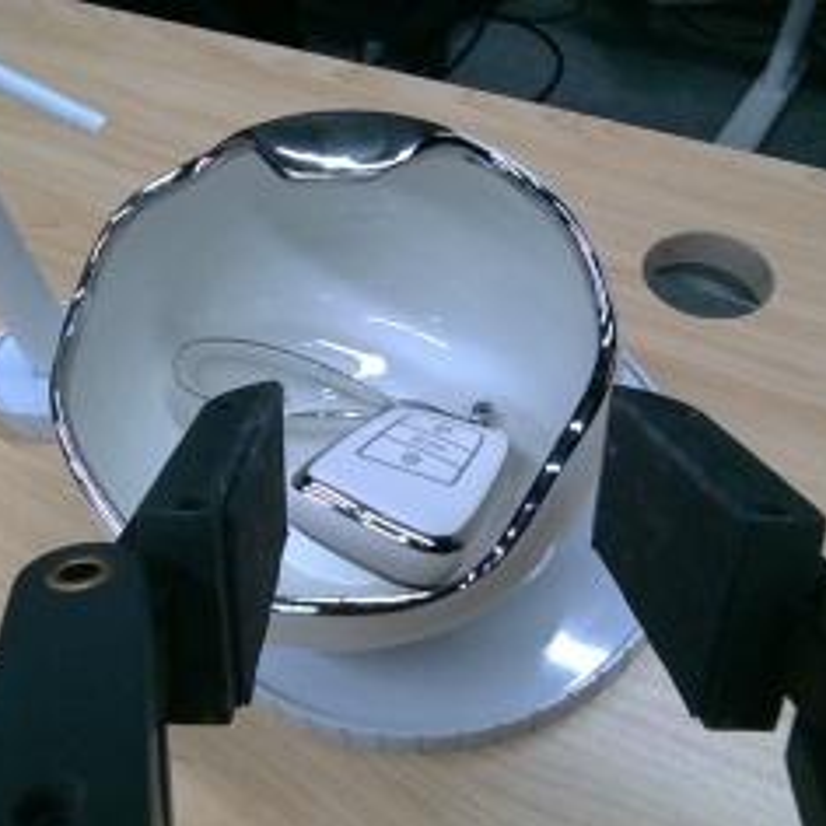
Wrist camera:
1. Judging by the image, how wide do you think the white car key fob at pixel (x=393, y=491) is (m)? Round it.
approximately 0.04 m
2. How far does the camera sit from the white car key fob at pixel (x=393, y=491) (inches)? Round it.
approximately 6 in
